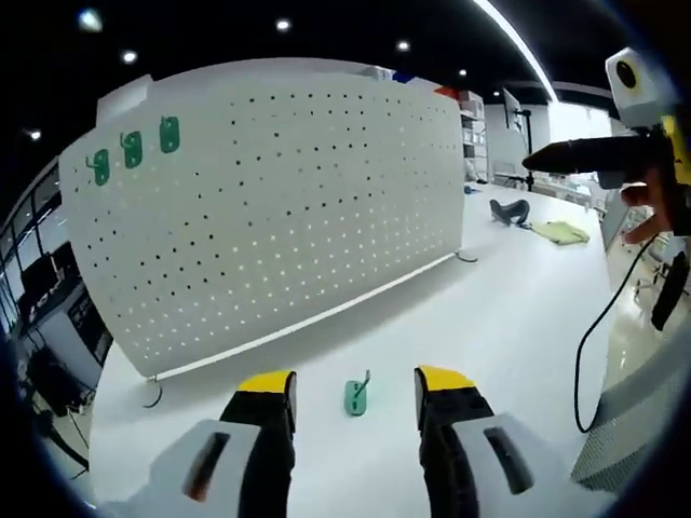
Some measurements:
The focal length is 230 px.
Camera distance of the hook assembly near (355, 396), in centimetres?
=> 22
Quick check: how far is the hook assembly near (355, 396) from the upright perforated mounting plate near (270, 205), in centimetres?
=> 24
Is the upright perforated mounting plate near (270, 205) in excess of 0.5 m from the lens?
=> No
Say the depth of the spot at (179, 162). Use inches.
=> 7
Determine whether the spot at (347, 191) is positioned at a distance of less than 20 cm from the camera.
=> No
